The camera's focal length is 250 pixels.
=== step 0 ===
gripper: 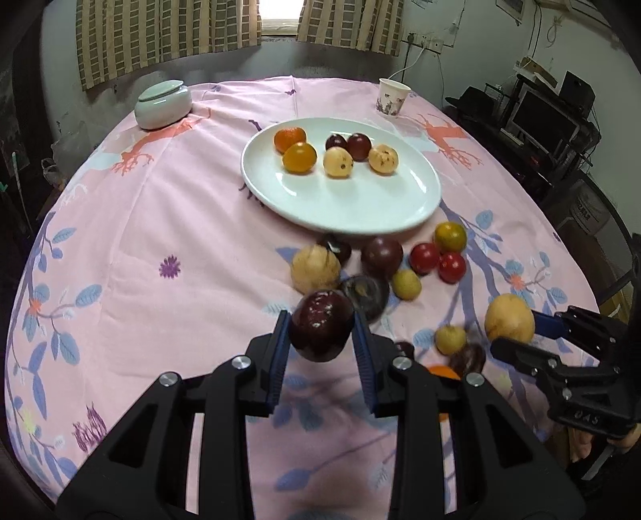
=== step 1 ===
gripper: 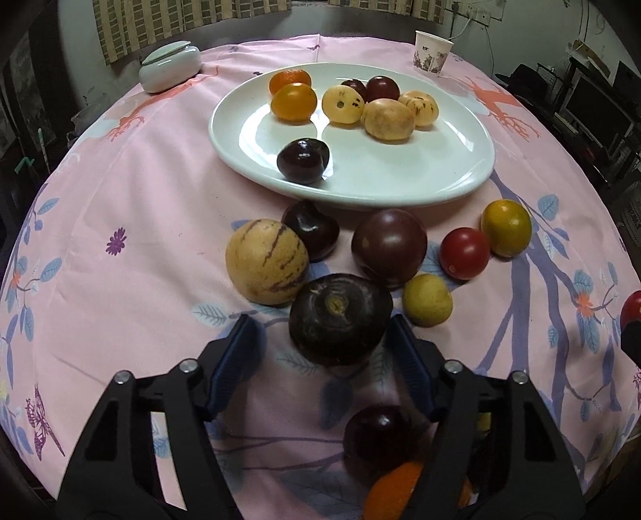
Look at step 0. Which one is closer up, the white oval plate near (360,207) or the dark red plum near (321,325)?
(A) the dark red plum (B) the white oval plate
(A)
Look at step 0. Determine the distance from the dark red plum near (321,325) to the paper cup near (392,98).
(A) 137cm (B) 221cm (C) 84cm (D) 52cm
(D)
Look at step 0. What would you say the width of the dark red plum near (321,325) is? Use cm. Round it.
3cm.
